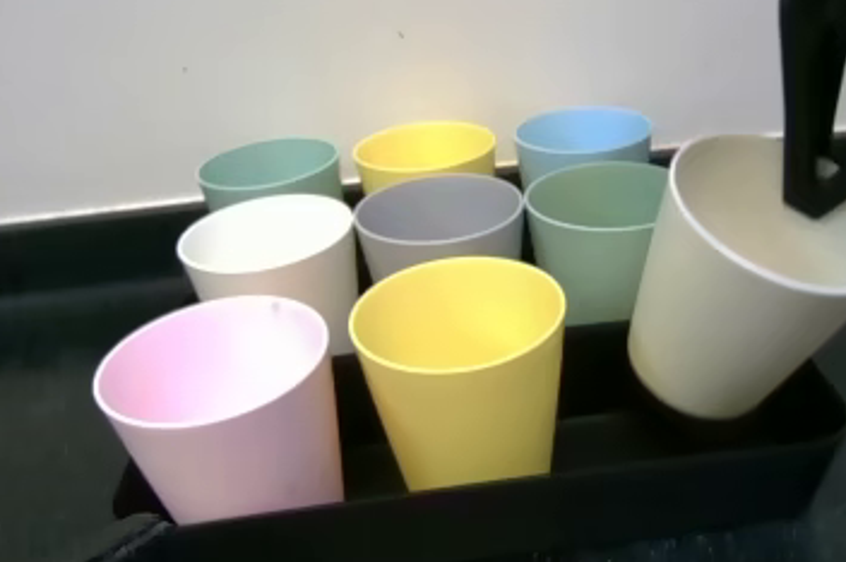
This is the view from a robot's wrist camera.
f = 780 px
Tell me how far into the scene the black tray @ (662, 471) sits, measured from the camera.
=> The depth of the black tray @ (662, 471) is 268 mm.
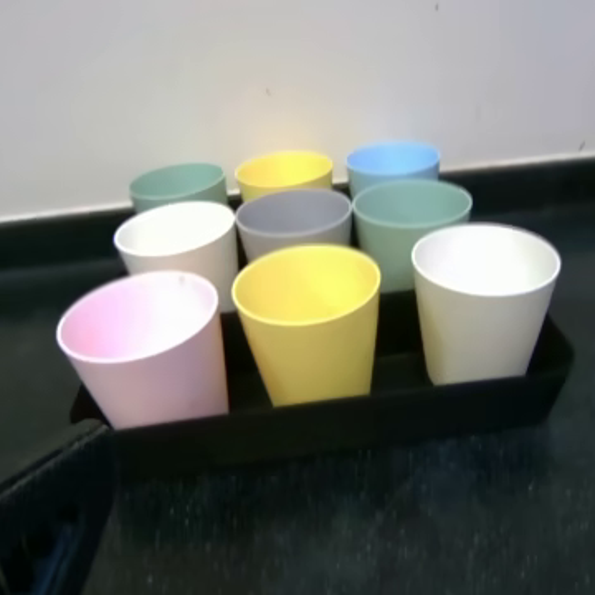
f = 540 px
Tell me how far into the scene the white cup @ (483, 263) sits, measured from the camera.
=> The depth of the white cup @ (483, 263) is 315 mm.
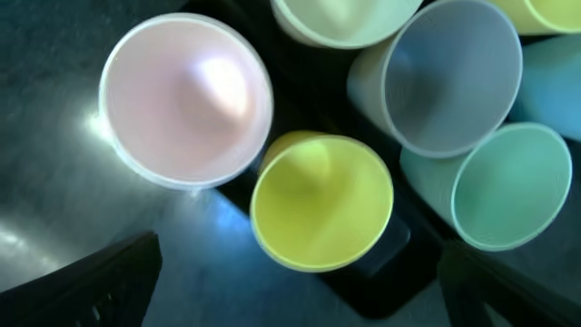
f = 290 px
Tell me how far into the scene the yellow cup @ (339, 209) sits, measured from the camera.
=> The depth of the yellow cup @ (339, 209) is 197 mm.
